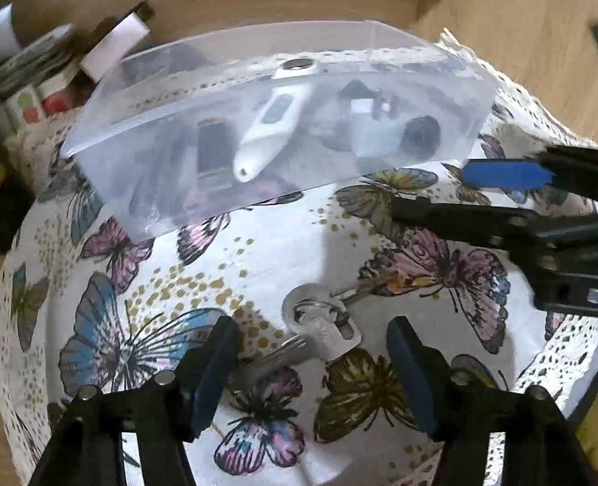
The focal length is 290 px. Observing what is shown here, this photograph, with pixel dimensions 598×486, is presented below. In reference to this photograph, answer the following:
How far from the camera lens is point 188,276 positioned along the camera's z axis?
135 millimetres

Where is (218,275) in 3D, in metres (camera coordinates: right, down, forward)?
(-0.040, 0.016, 0.136)

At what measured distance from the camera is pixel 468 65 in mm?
154

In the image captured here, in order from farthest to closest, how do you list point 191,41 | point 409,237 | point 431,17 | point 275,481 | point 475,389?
point 431,17 → point 191,41 → point 409,237 → point 275,481 → point 475,389

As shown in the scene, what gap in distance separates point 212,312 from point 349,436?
0.082 m

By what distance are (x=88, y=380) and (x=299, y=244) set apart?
13.3cm

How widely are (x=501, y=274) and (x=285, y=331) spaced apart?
0.421 ft

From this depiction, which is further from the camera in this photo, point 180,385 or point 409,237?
point 409,237

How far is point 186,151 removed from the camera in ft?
0.382

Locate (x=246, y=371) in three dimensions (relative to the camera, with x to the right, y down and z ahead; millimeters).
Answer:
(-23, 54, 111)

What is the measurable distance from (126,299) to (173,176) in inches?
2.65

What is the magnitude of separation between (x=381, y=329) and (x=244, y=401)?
0.069m

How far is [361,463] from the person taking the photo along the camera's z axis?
86 mm

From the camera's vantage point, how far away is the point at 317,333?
0.393 feet

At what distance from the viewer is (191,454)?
87mm

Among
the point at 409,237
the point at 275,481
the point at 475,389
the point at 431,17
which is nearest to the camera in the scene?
the point at 475,389

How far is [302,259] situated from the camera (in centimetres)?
14.2

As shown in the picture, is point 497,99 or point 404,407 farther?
point 497,99

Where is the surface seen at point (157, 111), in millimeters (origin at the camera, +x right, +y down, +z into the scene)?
(-57, -52, 95)

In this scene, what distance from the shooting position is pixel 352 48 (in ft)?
0.828

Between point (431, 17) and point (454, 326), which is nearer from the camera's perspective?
point (454, 326)

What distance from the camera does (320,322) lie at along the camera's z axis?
0.122 metres

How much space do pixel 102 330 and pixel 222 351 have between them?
77mm
